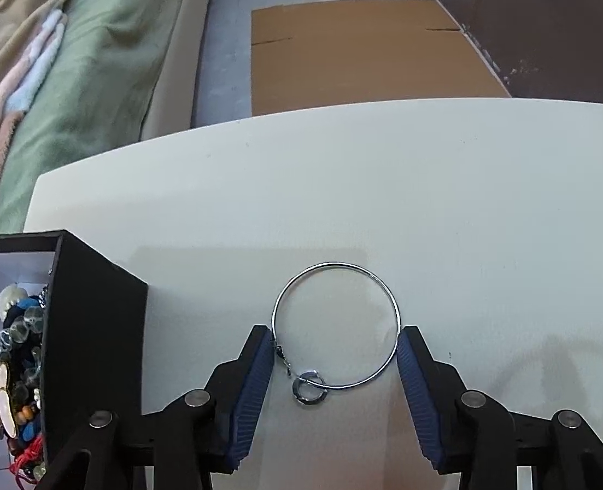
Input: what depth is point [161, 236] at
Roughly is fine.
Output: 15 centimetres
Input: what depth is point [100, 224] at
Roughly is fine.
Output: 16 centimetres
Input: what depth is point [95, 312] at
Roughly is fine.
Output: 10 centimetres
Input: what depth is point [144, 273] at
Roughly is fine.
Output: 14 centimetres
